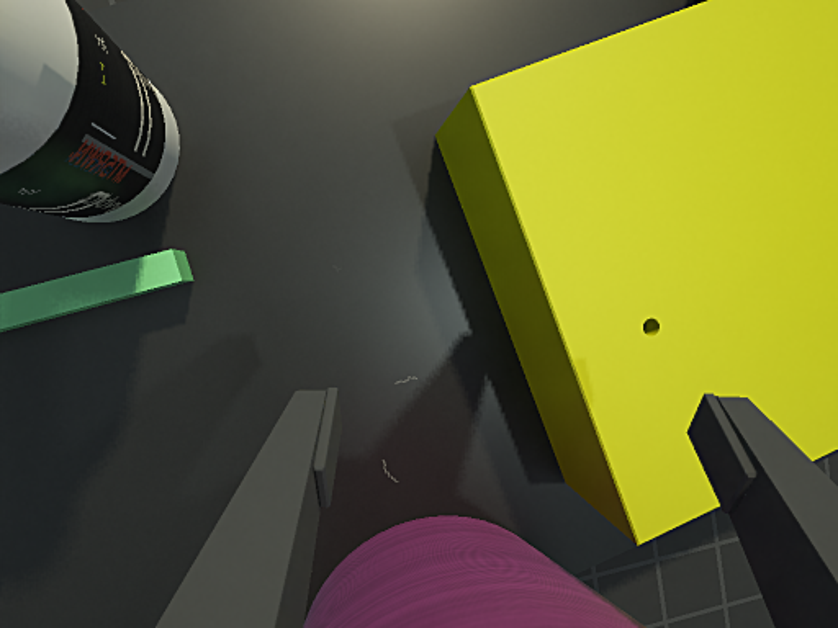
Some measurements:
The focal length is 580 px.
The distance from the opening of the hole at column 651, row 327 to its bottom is 0.6 centimeters.
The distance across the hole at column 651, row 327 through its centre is 0.4 centimeters.
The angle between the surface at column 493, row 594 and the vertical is 10°.
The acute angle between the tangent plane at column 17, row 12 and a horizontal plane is 66°.
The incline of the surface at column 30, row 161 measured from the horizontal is 89°.
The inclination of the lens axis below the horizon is 81°.
